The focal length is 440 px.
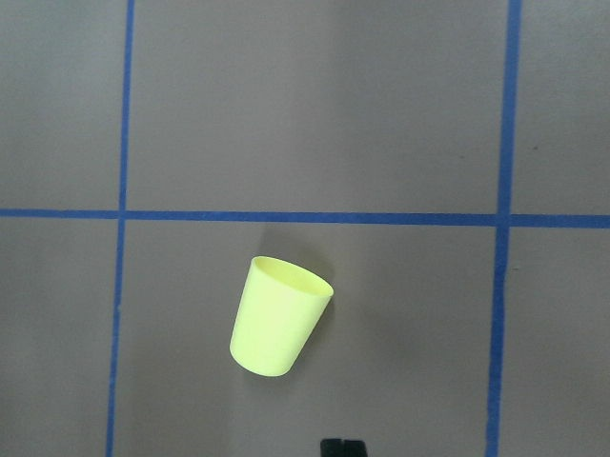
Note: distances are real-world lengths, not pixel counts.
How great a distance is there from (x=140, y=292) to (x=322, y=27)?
337mm

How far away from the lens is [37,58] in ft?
1.81

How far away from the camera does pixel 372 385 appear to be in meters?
0.39

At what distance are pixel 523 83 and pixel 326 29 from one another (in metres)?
0.18

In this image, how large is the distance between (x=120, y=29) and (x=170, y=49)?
3.05 inches

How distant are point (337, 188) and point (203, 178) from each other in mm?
147

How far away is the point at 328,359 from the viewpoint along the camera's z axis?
40.7 cm

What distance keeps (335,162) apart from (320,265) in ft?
0.32

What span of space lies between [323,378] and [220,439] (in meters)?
0.13

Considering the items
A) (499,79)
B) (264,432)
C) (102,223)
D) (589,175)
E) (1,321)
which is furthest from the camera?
(1,321)

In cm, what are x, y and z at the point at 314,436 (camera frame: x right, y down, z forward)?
(0.8, 19.6, 40.9)

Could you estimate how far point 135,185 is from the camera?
49.2 centimetres

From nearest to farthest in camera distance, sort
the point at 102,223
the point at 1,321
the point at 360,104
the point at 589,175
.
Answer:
the point at 589,175, the point at 360,104, the point at 102,223, the point at 1,321

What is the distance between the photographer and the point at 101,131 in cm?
51.2

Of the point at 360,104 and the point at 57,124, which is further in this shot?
the point at 57,124

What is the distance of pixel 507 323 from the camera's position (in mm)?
354

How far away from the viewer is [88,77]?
1.713 ft

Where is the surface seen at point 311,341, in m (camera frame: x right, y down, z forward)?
(0.006, 0.108, 0.413)

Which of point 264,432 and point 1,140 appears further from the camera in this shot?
point 1,140

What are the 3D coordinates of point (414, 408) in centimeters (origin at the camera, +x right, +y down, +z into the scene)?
(9.4, 15.7, 37.8)

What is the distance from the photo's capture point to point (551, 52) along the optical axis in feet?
1.14

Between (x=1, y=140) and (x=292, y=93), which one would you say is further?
(x=1, y=140)

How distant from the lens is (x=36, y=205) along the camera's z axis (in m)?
0.55
